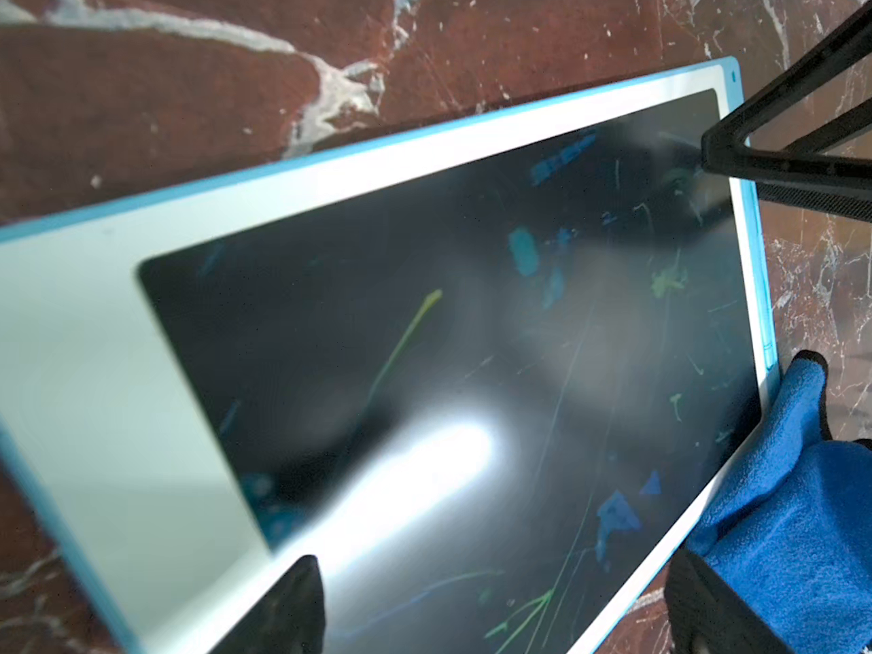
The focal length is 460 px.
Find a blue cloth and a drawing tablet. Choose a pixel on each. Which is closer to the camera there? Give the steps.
Blue cloth: at (803, 525), depth: about 22.7 cm
Drawing tablet: at (418, 355), depth: about 13.3 cm
Compare the depths: 13.3 < 22.7
Closer to the camera: drawing tablet
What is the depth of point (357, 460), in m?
0.124
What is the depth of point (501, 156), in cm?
14.7
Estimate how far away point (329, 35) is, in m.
0.116
